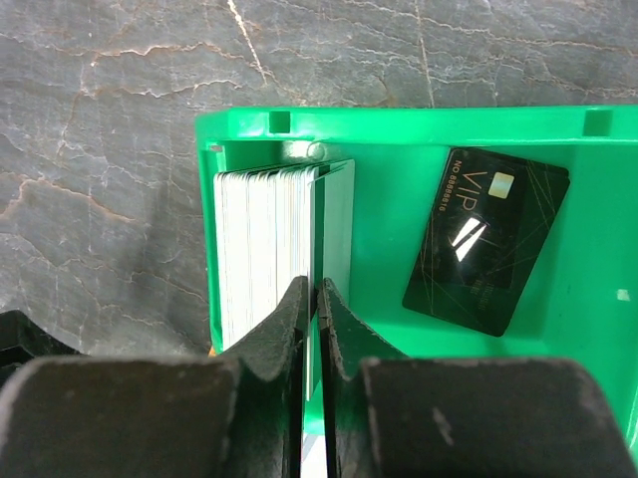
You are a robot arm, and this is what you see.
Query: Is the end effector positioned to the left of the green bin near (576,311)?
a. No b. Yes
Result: b.
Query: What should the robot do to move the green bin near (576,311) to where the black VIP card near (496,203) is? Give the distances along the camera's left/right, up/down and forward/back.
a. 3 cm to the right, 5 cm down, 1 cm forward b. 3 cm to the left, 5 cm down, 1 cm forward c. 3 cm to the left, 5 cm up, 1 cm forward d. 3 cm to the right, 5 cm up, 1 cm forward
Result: c.
